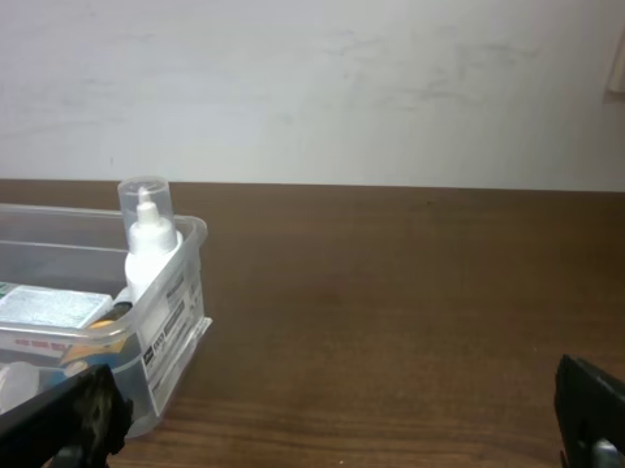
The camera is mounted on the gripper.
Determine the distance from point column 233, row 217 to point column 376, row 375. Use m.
0.297 meters

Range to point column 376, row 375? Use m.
0.316 meters

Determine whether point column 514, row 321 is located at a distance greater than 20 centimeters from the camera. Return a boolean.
true

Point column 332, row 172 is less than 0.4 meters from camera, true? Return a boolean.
false

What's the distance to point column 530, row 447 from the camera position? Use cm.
26.3 centimeters

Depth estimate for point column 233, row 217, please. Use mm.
541 millimeters

